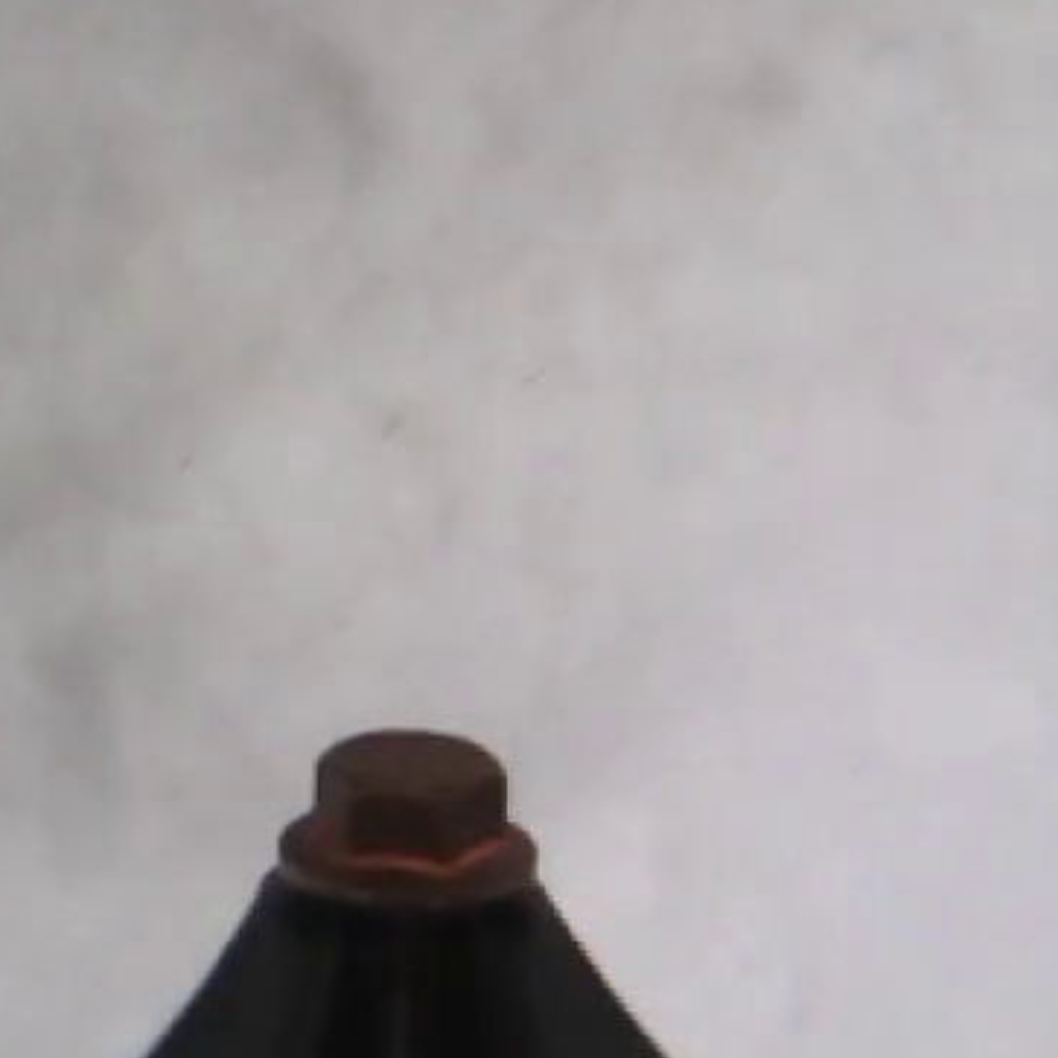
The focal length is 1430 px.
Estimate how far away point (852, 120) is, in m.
0.217
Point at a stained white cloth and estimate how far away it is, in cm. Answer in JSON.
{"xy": [36, 397], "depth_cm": 17.1}
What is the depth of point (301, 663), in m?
0.189
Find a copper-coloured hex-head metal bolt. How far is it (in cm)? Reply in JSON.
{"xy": [412, 829], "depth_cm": 10.5}
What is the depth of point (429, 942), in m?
0.103
